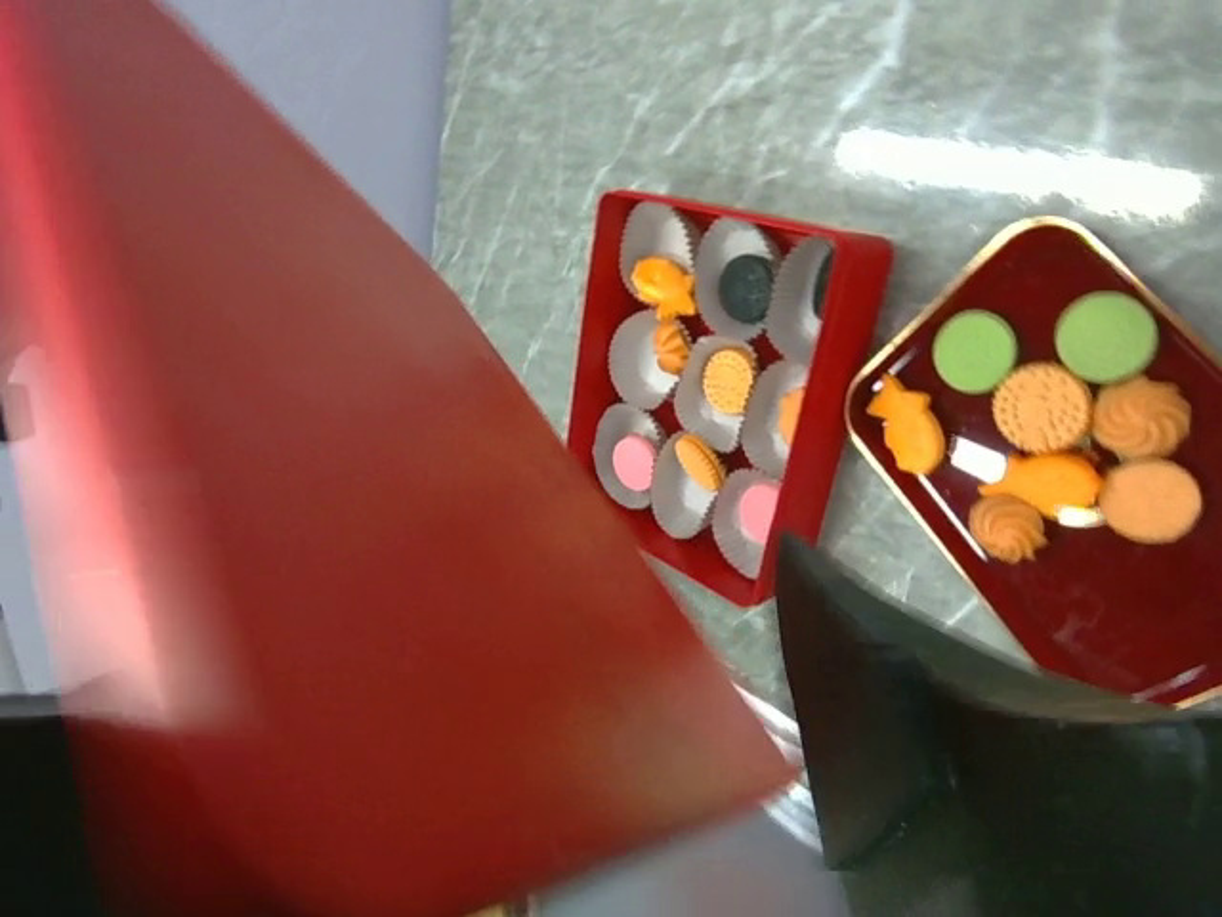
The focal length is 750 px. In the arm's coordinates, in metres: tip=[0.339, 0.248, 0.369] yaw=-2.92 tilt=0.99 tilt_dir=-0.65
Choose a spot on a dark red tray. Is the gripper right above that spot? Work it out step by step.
Dark red tray: at (1114, 612)
Where the gripper would land: (1084, 404)
Gap right in the picture ≈ 0.021 m
Gap up in the picture ≈ -0.111 m
Picture right, in the arm's axes = (cos(yaw), sin(yaw)) = (cos(-2.92), sin(-2.92)) = (-0.976, -0.220)
Picture up, in the arm's axes = (-sin(yaw), cos(yaw)) = (0.220, -0.976)
Move = gap right × picture right + gap up × picture up = 0.021 × (-0.976, -0.220) + (-0.111) × (0.220, -0.976) = (-0.045, 0.104) m
Goal = tip + move = (0.339, 0.248) + (-0.045, 0.104) = (0.294, 0.352) m
Distance to move = √((-0.045)² + 0.104²) = 0.113 m
Lined up (within 0.02 m)? 0.113 ≥ 0.02, so no
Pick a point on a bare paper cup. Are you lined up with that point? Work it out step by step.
Bare paper cup: at (795, 314)
Where the gripper would land: (1084, 404)
Gap right in the picture ≈ -0.172 m
Gap up in the picture ≈ 0.046 m
Picture right, in the arm's axes = (cos(yaw), sin(yaw)) = (cos(-2.92), sin(-2.92)) = (-0.976, -0.220)
Picture up, in the arm's axes = (-sin(yaw), cos(yaw)) = (0.220, -0.976)
Move = gap right × picture right + gap up × picture up = -0.172 × (-0.976, -0.220) + 0.046 × (0.220, -0.976) = (0.178, -0.007) m
Goal = tip + move = (0.339, 0.248) + (0.178, -0.007) = (0.517, 0.241) m
Distance to move = √(0.178² + (-0.007)²) = 0.178 m
Lined up (within 0.02 m)? 0.178 ≥ 0.02, so no
